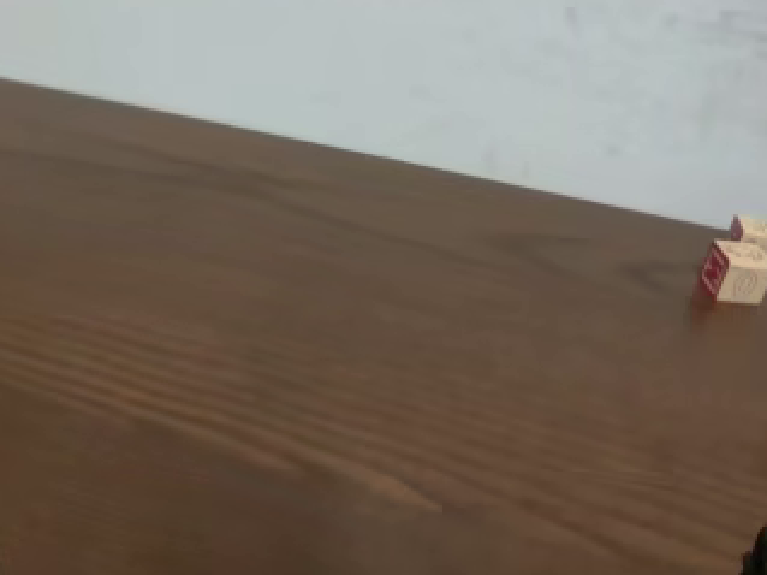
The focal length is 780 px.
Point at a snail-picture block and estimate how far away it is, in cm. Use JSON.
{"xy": [736, 270], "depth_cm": 48.6}
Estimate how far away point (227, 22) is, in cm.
61.0
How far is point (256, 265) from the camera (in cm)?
47.5
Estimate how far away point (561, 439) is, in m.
0.372
